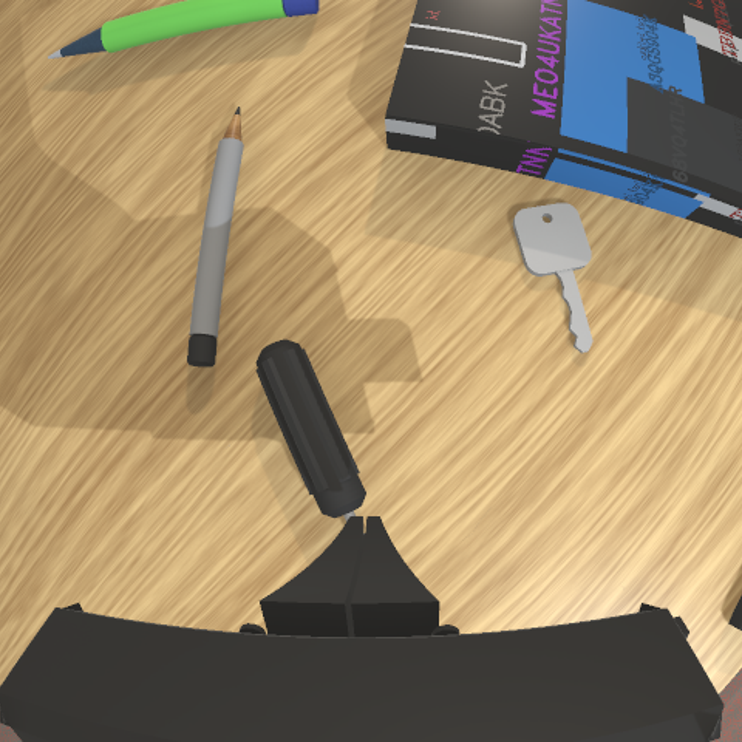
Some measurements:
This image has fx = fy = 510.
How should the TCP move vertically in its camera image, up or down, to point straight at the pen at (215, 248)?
up
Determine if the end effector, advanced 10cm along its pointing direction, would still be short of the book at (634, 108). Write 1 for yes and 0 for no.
0
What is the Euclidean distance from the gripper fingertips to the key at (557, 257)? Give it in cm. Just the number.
11.4
